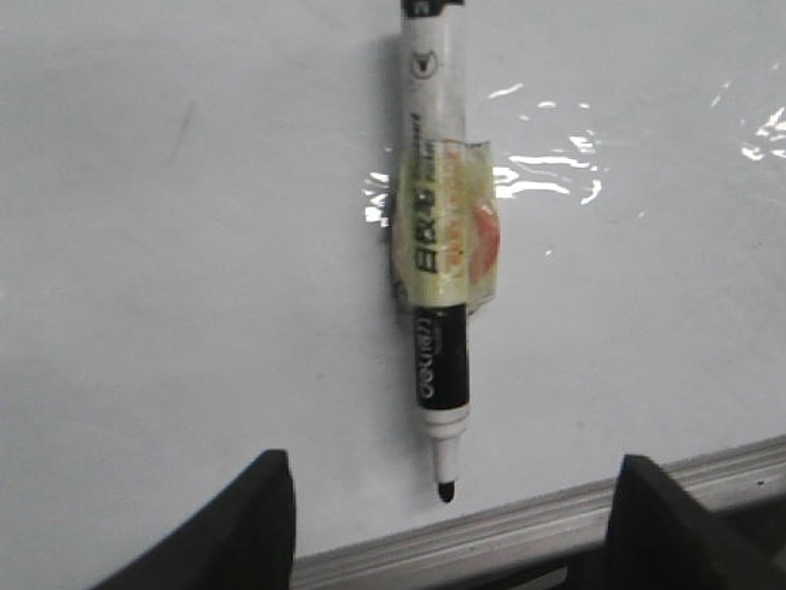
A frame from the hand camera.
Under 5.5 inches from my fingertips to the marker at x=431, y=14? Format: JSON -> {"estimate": true}
